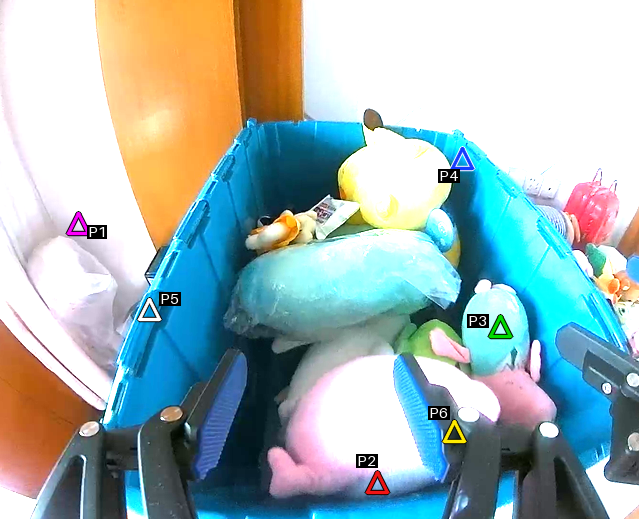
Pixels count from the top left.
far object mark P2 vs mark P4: mark P4
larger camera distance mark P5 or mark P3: mark P3
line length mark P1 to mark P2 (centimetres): 115.7
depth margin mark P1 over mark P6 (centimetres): 73.6
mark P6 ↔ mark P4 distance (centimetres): 50.2
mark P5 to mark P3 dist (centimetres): 30.9
